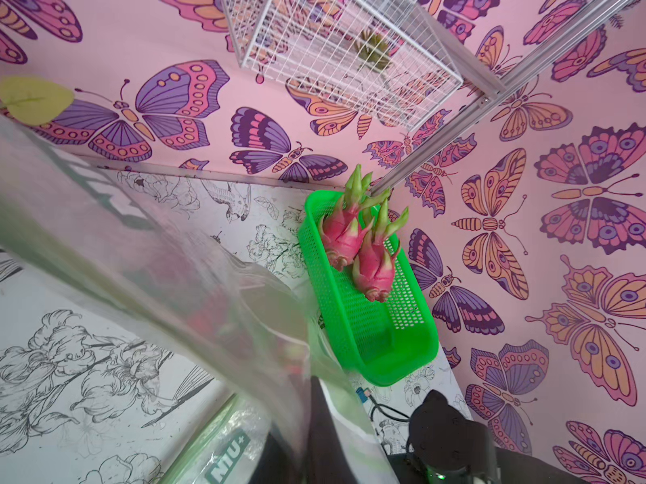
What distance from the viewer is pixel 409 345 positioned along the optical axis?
0.62 m

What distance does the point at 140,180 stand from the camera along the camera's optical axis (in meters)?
0.45

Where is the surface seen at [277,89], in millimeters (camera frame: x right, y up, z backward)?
(-82, 253, -471)

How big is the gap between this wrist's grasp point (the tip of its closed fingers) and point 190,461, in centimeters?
36.6

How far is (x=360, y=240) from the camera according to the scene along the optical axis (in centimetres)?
60.2

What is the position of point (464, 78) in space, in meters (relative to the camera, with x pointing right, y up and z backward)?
(0.283, 0.311, -0.564)

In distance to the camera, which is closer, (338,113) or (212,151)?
(212,151)

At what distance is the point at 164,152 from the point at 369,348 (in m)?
0.56

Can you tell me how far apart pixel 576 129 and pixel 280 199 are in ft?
2.09

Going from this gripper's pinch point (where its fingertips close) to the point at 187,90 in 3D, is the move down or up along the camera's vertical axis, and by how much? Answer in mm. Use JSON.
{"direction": "up", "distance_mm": 272}

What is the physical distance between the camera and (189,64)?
0.38m

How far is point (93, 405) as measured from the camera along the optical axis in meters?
0.31

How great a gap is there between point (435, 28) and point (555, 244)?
1.611ft

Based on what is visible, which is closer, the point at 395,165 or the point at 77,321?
the point at 77,321

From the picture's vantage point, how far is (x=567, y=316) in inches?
24.23

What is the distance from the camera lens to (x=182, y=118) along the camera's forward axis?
44.7 cm

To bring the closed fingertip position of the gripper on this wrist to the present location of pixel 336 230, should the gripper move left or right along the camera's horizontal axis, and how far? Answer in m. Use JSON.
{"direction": "right", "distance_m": 0.033}

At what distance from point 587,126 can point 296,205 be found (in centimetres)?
61.9

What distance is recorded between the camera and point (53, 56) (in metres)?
0.31

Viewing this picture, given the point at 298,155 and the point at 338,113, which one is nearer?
the point at 338,113

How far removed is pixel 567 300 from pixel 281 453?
0.76 metres

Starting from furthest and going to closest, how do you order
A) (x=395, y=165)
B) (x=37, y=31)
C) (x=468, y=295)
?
(x=395, y=165) > (x=468, y=295) > (x=37, y=31)

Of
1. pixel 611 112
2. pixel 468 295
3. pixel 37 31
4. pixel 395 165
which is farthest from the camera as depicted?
pixel 395 165

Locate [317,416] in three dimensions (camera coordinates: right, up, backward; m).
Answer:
(-0.002, -0.044, -0.074)

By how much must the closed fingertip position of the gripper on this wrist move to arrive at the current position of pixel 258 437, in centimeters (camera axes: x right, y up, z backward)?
(-9.1, -22.3, -30.6)

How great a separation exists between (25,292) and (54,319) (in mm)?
46

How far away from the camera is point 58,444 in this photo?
278 mm
